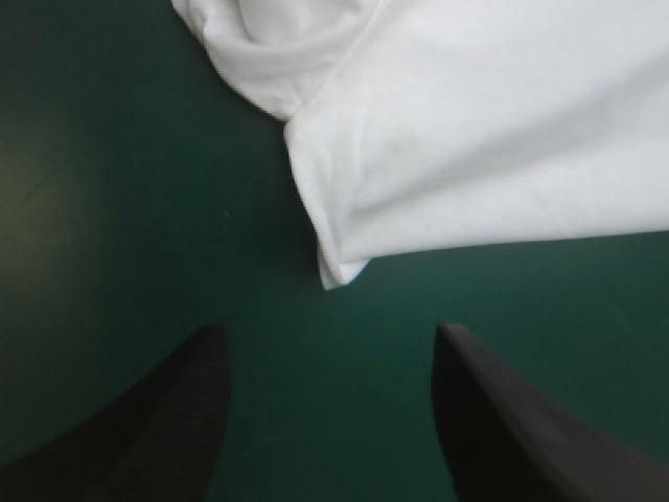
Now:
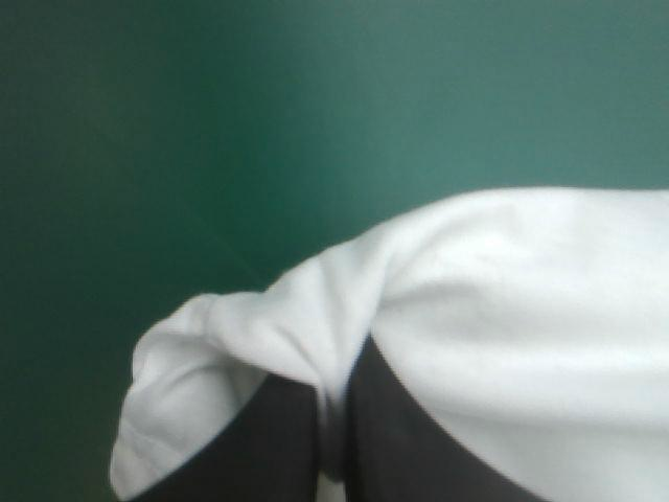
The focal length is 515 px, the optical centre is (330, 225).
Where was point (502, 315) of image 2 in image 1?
out of view
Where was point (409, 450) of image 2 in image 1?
on the gripper
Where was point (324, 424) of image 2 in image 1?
on the gripper
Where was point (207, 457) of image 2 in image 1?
on the gripper
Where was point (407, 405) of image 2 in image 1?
on the gripper
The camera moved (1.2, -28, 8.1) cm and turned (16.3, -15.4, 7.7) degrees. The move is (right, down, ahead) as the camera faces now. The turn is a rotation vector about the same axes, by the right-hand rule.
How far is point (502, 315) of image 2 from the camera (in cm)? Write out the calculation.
In image 1: out of view, so can't triangulate
Depth by eye ~ 13.6 cm
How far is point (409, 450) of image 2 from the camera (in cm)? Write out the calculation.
In image 1: it moves with the camera, so can't triangulate
Depth by eye ~ 7.0 cm
